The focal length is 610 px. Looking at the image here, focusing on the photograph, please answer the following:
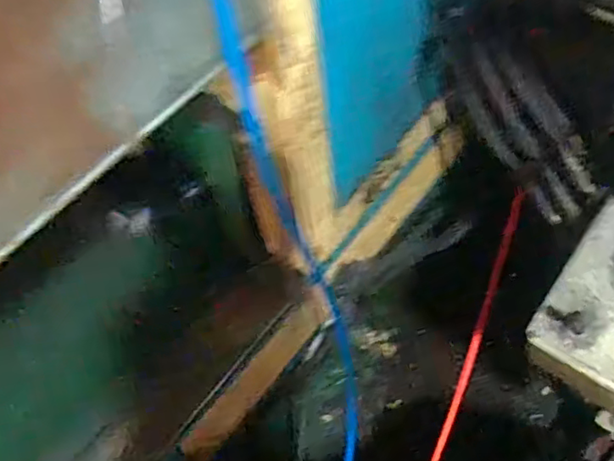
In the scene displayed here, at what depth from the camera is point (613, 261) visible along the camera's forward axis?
0.708m

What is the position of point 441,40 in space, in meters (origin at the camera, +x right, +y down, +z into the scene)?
(0.185, -0.244, 0.844)

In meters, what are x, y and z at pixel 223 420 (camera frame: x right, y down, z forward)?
(-0.106, 0.253, 0.804)

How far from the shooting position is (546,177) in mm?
825

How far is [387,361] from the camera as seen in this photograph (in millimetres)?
1544

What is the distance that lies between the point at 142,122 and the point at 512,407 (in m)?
0.962

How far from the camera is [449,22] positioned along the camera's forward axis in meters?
0.830

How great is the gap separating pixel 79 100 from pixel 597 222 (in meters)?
0.583

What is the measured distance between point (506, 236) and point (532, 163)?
344 mm

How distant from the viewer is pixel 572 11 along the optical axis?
72.6cm

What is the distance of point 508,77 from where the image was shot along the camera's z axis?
2.645 ft

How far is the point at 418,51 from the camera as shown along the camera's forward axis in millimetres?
855

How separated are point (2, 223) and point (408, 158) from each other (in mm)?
623

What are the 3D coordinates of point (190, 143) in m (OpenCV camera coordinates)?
(-0.134, -0.099, 0.826)

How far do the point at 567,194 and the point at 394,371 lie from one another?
0.846m

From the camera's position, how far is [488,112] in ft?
2.768

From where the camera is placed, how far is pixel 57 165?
469 mm

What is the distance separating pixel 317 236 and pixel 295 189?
0.275ft
